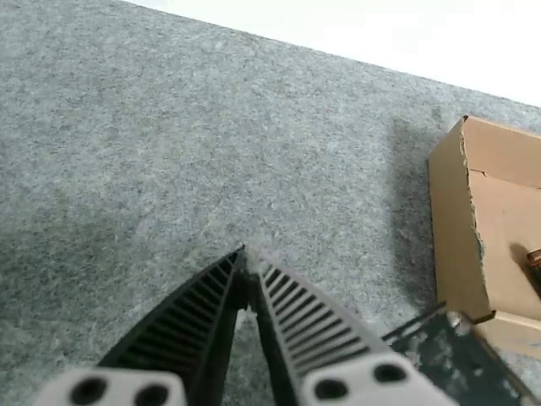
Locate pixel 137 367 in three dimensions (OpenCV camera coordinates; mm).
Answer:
(-28, 34, 80)

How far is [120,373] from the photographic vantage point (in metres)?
0.075

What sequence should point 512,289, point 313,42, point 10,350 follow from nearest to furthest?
point 10,350
point 512,289
point 313,42

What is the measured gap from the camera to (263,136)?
0.984ft

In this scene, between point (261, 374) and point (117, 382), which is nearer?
point (117, 382)

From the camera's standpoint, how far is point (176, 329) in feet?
0.307

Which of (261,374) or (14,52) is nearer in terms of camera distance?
(261,374)

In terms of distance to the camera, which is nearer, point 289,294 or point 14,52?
point 289,294

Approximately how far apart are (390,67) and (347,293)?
24.2 cm

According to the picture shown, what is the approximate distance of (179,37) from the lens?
1.113ft

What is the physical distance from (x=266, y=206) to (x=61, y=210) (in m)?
0.130

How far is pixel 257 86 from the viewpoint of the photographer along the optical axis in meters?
0.327

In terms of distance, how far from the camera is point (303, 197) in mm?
276

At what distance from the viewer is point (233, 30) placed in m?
0.359

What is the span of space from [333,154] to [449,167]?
0.279 feet

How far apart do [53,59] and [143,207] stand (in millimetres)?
152

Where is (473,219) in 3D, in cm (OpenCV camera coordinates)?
(12.4, 1.1, 23.4)

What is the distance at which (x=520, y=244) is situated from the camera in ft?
0.955

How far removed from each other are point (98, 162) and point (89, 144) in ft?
0.058

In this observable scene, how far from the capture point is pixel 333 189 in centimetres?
28.6

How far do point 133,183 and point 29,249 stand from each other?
0.072 meters

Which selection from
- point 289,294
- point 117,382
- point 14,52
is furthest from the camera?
point 14,52

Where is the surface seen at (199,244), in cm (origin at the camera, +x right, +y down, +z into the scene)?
(-4.5, 2.7, 24.2)
